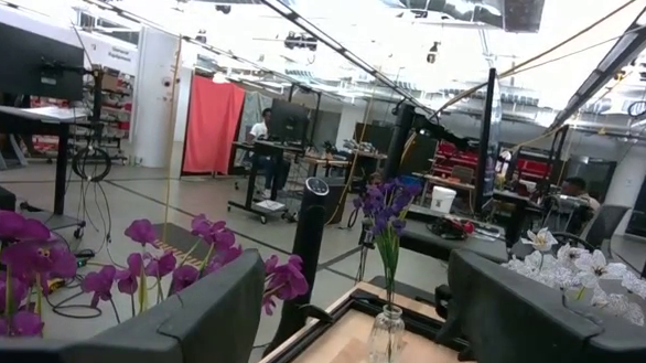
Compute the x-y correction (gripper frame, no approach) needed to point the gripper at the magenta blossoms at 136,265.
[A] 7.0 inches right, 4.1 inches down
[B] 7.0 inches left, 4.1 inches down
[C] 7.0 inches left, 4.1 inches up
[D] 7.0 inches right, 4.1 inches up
B
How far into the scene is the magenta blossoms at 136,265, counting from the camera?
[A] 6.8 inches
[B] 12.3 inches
B
